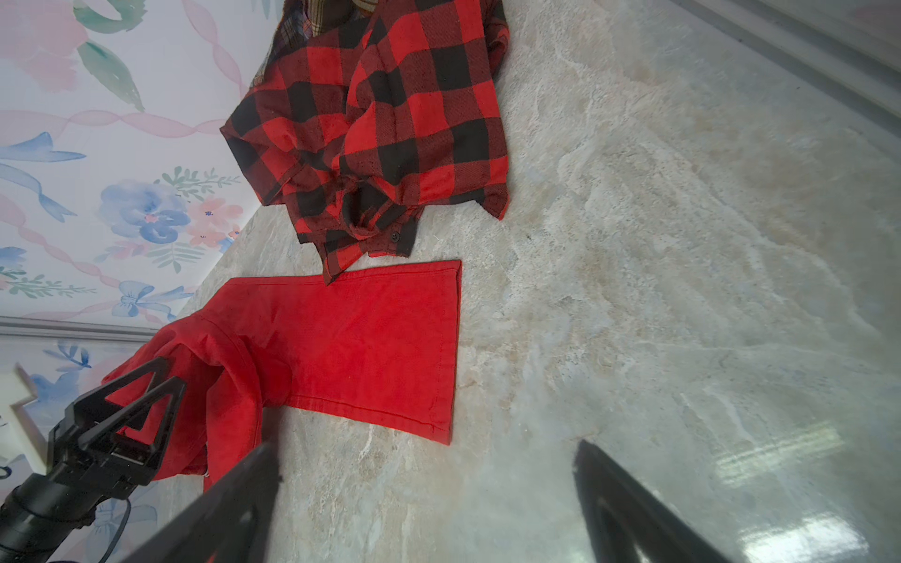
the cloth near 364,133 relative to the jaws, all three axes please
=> 6.0 cm left; 6.8 cm up; 27.6 cm forward
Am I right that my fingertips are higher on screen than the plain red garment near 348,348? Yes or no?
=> no
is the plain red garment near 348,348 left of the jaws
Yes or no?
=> yes
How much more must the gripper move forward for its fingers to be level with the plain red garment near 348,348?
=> 27.5 cm
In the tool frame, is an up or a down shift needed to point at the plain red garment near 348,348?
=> down
